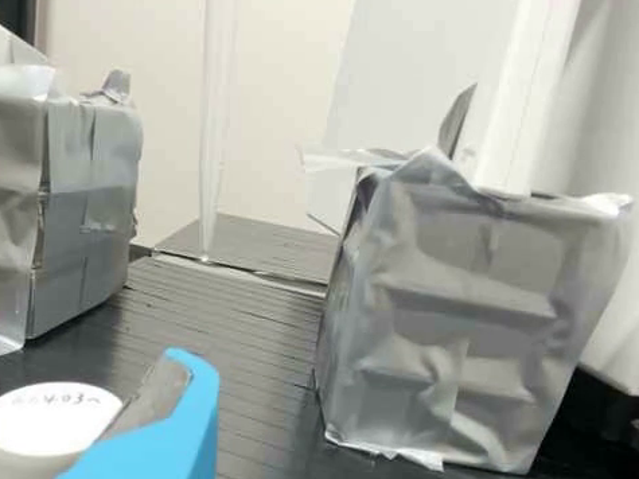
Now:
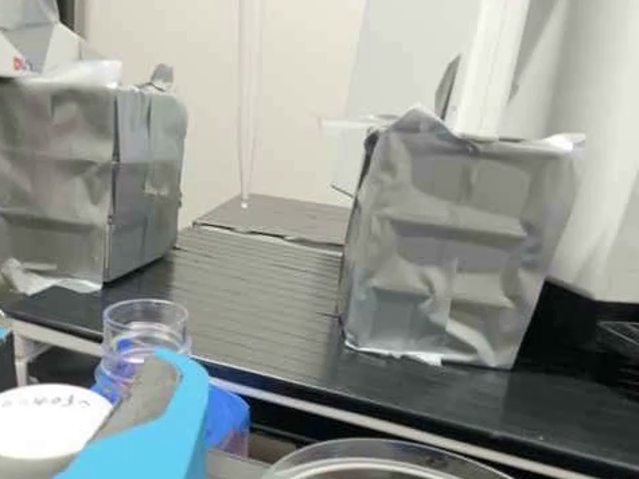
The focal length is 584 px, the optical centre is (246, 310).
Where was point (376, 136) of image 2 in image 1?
[372, 182]
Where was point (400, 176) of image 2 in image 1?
[402, 236]
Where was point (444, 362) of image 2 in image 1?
[446, 464]
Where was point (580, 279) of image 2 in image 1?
[614, 365]
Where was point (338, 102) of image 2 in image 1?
[315, 119]
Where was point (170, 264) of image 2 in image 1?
[116, 310]
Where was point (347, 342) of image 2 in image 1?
[327, 434]
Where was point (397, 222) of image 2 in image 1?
[396, 292]
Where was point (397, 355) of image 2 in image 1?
[389, 455]
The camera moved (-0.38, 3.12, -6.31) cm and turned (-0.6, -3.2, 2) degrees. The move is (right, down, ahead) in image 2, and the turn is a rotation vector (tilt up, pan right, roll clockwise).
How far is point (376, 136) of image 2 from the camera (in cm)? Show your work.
In image 1: (372, 182)
Lens distortion: small
Without the rotation = (372, 182) rotated by (0.6, 3.2, -2) degrees = (402, 169)
Shift in y = 169 − 136 = 33 px
Pixels from centre = 169 − 310 = -141 px
Depth = (focal length × move down − pixels from centre × move ahead) ÷ shift = (584 × 3.12 − (-141) × (-6.31)) ÷ 33 = (1822.08 − 889.71) ÷ 33 = 932.37 ÷ 33 = 28.3 cm
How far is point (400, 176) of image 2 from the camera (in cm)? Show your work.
In image 1: (402, 236)
Lens distortion: small
Without the rotation = (402, 236) rotated by (0.6, 3.2, -2) degrees = (435, 222)
Shift in y = 222 − 176 = 46 px
Pixels from centre = 222 − 310 = -88 px
Depth = (focal length × move down − pixels from centre × move ahead) ÷ shift = (584 × 3.12 − (-88) × (-6.31)) ÷ 46 = (1822.08 − 555.28) ÷ 46 = 1266.8 ÷ 46 = 27.5 cm
